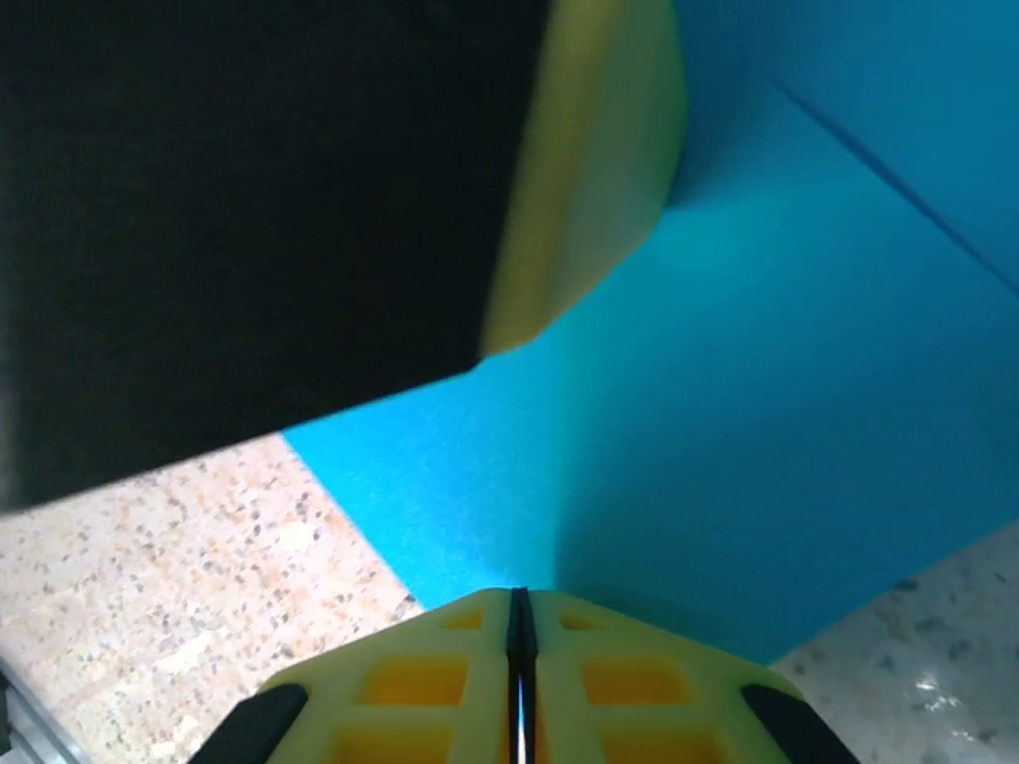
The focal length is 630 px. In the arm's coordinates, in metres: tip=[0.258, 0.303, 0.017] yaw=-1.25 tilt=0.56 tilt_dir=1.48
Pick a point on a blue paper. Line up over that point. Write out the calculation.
Blue paper: pixel (749, 382)
Going straight down, the gripper lands at: (552, 586)
Offset right in the picture ~ 0.027 m
Offset up in the picture ~ 0.037 m
Picture right, in the arm's axes = (cos(yaw), sin(yaw)) = (cos(-1.25), sin(-1.25)) = (0.315, -0.949)
Picture up, in the arm's axes = (-sin(yaw), cos(yaw)) = (0.949, 0.315)
Move = offset right * picture right + offset up * picture up = 0.027 * (0.315, -0.949) + 0.037 * (0.949, 0.315) = (0.044, -0.014) m
Goal = tip + move = (0.258, 0.303) + (0.044, -0.014) = (0.302, 0.289) m
Length of the move = sqrt(0.044**2 + (-0.014)**2) = 0.046 m
Lined up before the move (within 0.02 m)? 0.046 >= 0.02, so no
